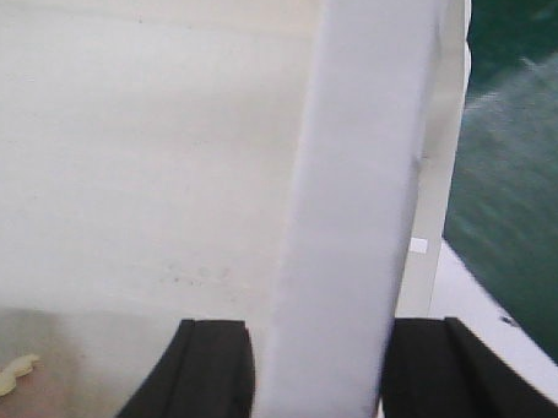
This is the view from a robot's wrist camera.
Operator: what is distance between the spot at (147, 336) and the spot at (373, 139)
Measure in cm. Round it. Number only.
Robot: 26
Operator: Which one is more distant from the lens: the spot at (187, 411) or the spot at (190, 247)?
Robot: spot at (190, 247)
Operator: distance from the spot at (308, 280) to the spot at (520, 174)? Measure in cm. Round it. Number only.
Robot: 30
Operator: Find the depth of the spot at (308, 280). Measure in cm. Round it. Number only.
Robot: 9
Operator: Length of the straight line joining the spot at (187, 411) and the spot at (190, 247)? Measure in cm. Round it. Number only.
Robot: 24
